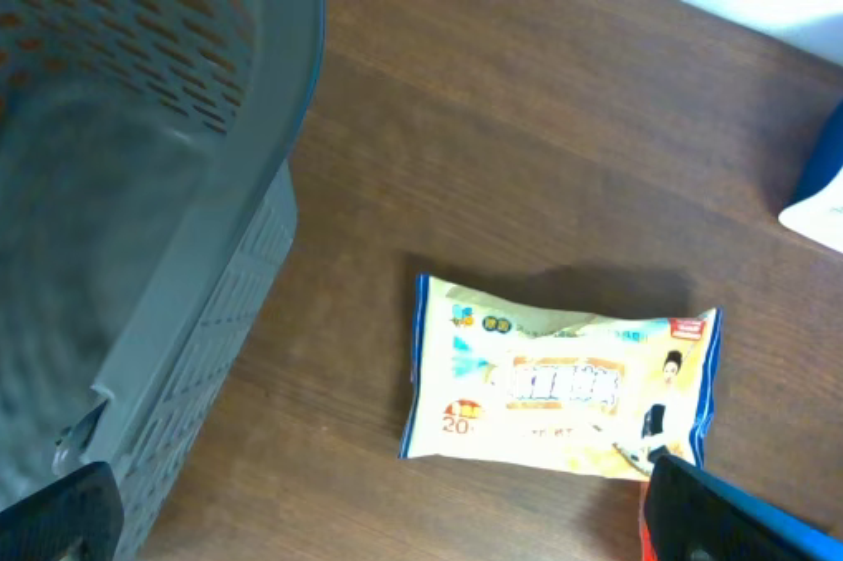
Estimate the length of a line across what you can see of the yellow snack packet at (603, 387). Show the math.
Real span ≈ 21.8 cm
Edges: (413, 366), (712, 399)
Span in pixels = √((712 − 413)² + (399 − 366)²) = 301 px
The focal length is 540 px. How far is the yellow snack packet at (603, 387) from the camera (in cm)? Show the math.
Distance from the camera = focal length × real span / span in pixels = 540 × 21.8 / 301 = 39.1 cm
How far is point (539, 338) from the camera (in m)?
0.38
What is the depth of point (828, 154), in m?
0.40
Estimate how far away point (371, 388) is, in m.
0.42
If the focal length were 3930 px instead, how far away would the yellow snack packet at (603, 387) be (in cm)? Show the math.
Distance from the camera = focal length × real span / span in pixels = 3930 × 21.8 / 301 = 284.6 cm
